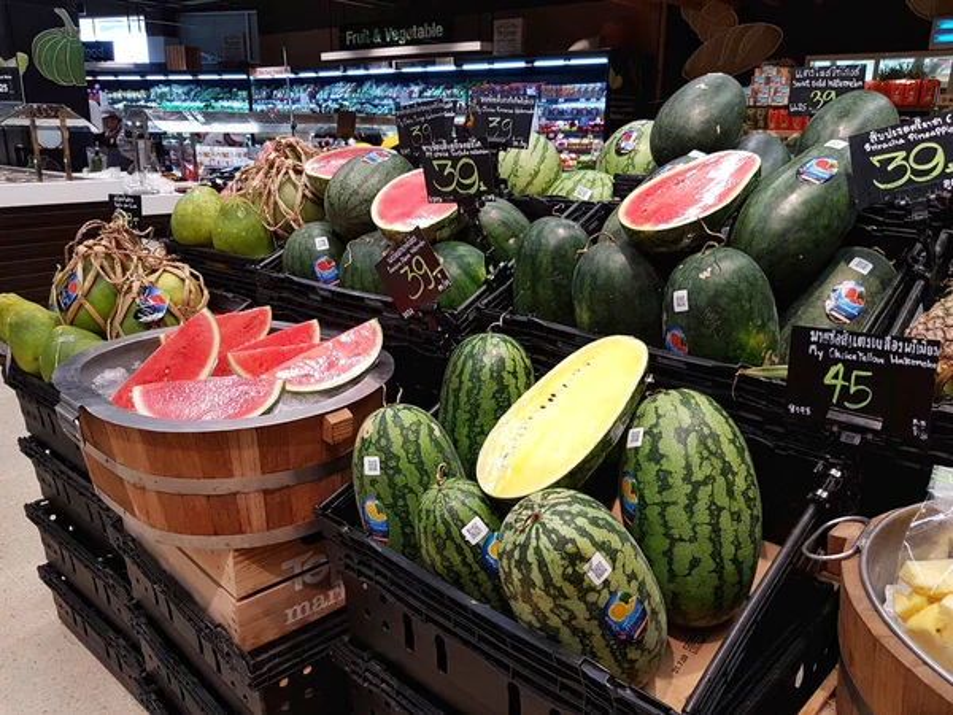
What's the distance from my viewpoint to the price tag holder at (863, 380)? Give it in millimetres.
About 1170 millimetres.
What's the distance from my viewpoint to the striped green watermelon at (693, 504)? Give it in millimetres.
About 1183 millimetres.
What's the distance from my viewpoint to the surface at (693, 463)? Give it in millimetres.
About 1187 millimetres.
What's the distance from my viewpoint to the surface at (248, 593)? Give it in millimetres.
About 1544 millimetres.
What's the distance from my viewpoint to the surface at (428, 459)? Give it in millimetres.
About 1329 millimetres.
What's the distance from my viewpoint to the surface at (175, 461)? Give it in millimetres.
About 1432 millimetres.
